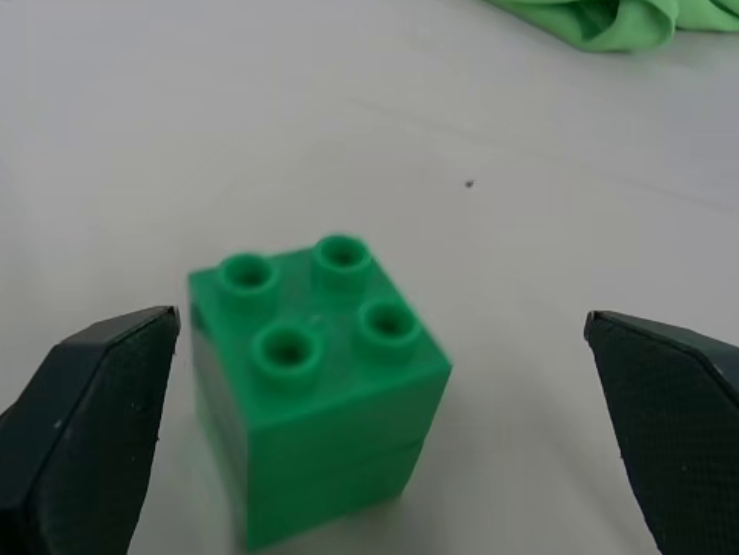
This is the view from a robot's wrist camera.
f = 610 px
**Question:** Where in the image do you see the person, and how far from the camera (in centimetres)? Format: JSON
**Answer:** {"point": null, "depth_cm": null}

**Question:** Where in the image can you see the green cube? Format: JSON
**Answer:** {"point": [317, 385]}

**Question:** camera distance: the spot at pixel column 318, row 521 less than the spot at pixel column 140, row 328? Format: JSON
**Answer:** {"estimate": false}

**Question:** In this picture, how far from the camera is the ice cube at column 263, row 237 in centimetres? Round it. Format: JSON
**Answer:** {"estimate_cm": null}

